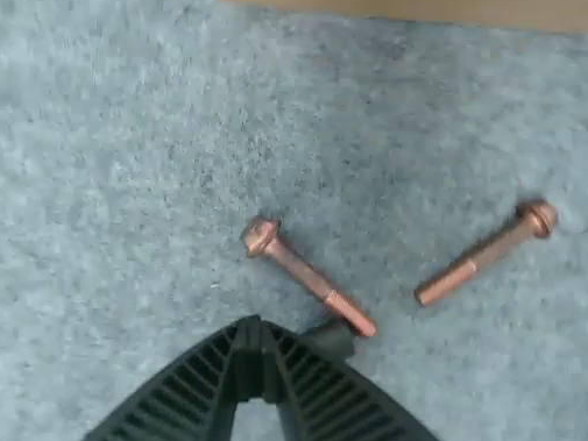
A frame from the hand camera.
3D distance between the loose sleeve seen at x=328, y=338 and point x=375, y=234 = 2.1 inches
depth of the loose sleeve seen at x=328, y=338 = 8.8 inches
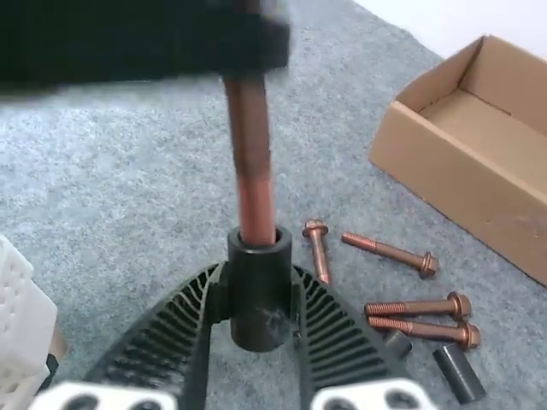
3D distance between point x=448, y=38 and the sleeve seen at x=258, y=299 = 19.4 inches
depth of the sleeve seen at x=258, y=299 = 4.7 inches
